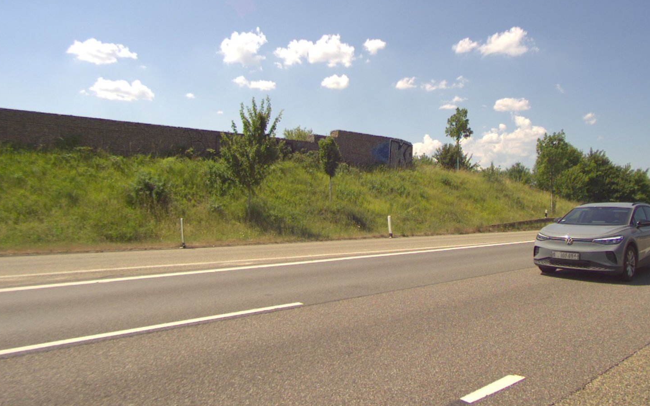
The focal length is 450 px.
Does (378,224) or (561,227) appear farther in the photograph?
(378,224)

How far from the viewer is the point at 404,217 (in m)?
26.9

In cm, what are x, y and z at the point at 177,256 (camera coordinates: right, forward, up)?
(-429, 1311, -149)

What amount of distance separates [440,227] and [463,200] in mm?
6903

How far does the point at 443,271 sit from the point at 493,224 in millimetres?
18708

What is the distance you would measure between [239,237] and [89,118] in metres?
11.1

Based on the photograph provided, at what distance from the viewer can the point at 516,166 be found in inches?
2109

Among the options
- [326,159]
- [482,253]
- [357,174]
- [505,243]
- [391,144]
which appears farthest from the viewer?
[391,144]

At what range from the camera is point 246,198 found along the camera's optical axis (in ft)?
77.5

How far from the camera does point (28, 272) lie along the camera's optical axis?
977cm

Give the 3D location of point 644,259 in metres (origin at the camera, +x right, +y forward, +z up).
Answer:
(6.78, 9.22, -1.14)

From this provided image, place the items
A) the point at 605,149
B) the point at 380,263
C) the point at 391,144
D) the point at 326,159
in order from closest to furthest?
the point at 380,263
the point at 326,159
the point at 391,144
the point at 605,149

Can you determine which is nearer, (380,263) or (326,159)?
(380,263)

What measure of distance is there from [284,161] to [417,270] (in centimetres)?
1887

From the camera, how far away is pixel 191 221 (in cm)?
2063

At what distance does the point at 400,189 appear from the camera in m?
29.6

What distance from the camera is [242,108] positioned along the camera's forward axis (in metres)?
22.4

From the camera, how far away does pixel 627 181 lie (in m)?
52.5

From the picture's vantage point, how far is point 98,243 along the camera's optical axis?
627 inches

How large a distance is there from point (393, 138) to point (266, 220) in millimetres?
16235

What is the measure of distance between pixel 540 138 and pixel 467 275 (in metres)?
32.6

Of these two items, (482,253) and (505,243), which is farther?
(505,243)

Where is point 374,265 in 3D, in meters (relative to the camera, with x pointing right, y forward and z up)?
(1.21, 10.92, -1.48)
